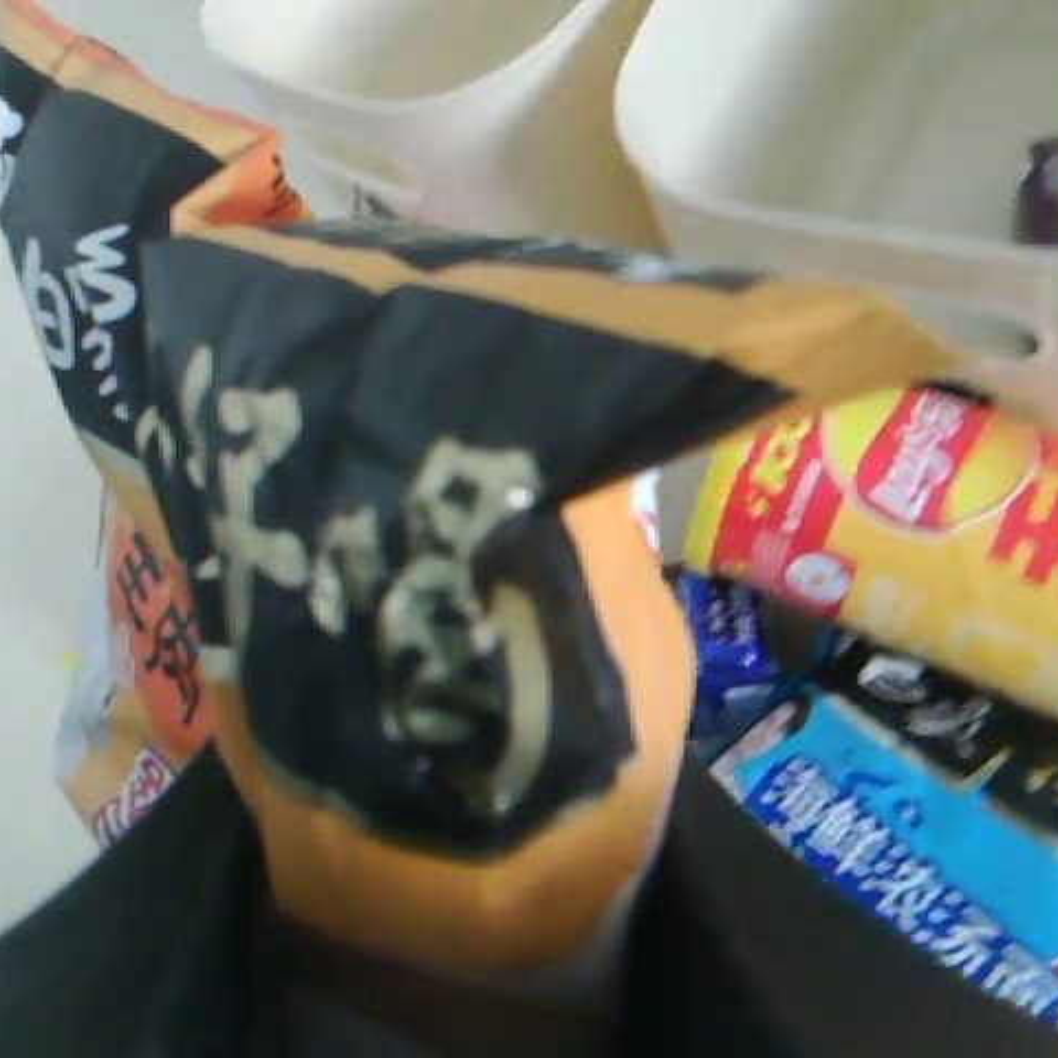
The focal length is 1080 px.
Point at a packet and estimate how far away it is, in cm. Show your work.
Position in the image: (944, 527)
Opposite edges: (916, 654), (1015, 420)
Size in the image = √((1015 - 916)² + (654 - 420)²) = 254 px
True size ≈ 6.7 cm
Distance from the camera = focal length · true size / size in the image = 1080 · 6.7 / 254 = 28.5 cm
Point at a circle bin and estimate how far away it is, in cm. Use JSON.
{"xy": [444, 111], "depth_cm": 35.3}
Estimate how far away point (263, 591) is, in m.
0.07
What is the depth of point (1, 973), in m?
0.06
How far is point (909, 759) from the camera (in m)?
0.29
